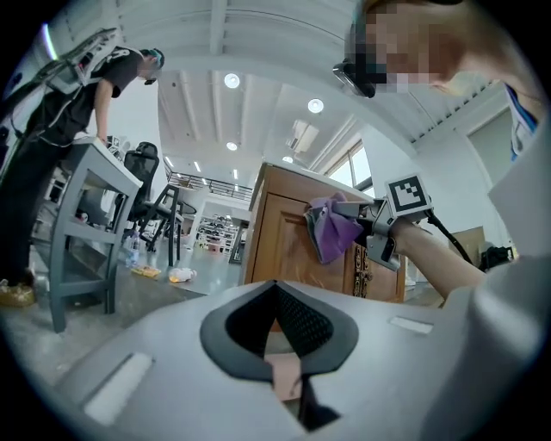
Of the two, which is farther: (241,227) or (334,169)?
(334,169)

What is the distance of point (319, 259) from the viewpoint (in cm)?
28.3

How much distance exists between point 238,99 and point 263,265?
6.16 meters

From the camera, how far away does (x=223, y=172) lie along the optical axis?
7197 mm

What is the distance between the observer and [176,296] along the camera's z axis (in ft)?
1.40

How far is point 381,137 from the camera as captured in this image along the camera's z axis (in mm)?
2724

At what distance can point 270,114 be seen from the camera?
14.974 ft

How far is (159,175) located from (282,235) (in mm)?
5245

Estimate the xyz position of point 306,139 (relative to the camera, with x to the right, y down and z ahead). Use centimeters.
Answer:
(145.0, -354.6, 534.8)

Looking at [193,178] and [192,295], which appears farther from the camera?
[193,178]

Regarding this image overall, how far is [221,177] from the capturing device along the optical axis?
24.333ft

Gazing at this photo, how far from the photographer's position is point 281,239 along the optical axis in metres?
0.27

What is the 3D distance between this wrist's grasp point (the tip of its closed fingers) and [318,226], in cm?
19.2

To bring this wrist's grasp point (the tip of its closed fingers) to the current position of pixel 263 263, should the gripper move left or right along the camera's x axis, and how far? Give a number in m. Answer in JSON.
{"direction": "left", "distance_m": 0.030}

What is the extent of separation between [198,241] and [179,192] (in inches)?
236.26

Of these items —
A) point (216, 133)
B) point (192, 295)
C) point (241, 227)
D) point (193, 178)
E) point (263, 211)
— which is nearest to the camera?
point (263, 211)

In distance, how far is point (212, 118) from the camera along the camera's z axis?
4663mm

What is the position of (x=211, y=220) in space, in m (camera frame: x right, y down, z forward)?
(-3.307, 0.173, 6.372)

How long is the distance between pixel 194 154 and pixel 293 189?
8123 millimetres

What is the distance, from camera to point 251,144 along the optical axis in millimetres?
6176

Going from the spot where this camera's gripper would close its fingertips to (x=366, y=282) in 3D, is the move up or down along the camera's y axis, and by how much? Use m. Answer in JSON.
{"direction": "down", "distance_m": 0.127}

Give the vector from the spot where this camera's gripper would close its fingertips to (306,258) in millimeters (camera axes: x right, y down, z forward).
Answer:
(60, 37, 165)

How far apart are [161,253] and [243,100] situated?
5.73 metres

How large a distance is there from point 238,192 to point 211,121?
390.5 cm

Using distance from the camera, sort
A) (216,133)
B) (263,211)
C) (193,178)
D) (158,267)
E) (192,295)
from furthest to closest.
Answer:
(193,178) > (216,133) > (158,267) > (192,295) > (263,211)

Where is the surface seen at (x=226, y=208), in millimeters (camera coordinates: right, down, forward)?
(-2574, -467, 6710)

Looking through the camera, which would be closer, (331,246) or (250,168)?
(331,246)
